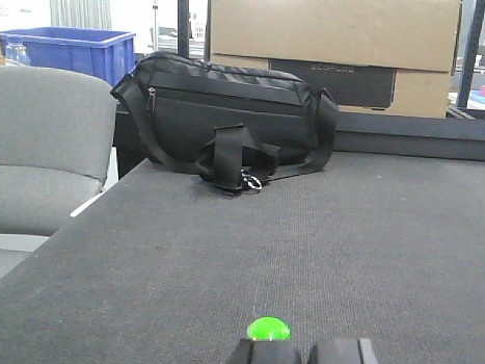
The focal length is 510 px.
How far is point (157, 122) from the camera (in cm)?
82.2
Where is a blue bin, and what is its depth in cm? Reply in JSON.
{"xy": [69, 49], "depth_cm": 147.1}
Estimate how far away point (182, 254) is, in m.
0.532
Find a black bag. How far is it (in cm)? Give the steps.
Location: (235, 110)
Endpoints: (122, 109), (334, 145)
Size in the image = sqrt((334 - 122)**2 + (145 - 109)**2) = 215 px
Physical size ~ 34.7 cm
Distance = focal length * physical size / size in the image = 510 * 34.7 / 215 = 82.3 cm
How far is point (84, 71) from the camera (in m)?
1.498
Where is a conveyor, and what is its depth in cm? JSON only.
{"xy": [442, 270], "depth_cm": 52.7}
